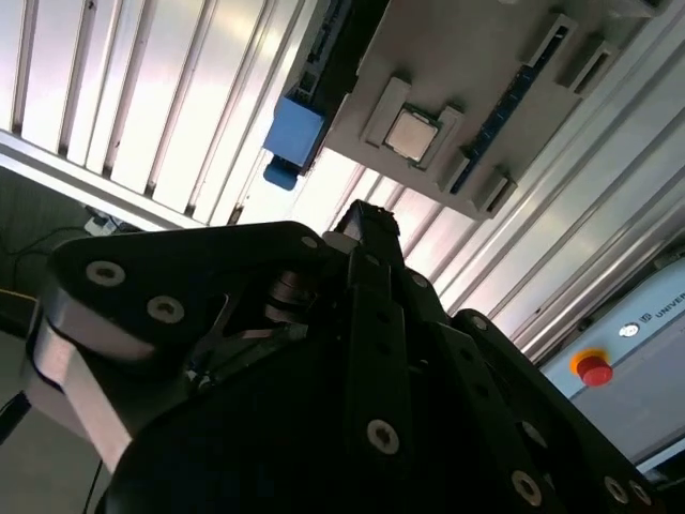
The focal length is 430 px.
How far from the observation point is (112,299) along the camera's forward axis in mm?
70

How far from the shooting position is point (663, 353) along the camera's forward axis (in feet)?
1.368

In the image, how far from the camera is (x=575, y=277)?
41.9 cm

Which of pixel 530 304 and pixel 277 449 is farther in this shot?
pixel 530 304

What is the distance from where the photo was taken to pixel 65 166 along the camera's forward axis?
0.383 m

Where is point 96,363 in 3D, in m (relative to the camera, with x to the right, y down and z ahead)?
(-0.040, 0.018, 0.069)

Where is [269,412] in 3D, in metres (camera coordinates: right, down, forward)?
(-0.011, 0.025, 0.068)

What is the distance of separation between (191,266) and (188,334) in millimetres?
19

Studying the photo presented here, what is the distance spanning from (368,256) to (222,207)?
0.990 ft

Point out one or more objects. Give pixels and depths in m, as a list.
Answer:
- red button [591, 371]: 0.402 m

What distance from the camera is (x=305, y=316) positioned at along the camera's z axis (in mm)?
112

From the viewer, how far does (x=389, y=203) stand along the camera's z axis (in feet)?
1.274

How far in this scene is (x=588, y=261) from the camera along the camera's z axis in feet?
1.341

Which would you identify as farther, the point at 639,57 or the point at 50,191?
the point at 50,191

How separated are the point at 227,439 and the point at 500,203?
33.1cm

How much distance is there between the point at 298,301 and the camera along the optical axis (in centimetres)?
11.1

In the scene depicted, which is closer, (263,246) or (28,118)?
(263,246)

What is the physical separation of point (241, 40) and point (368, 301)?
0.298m
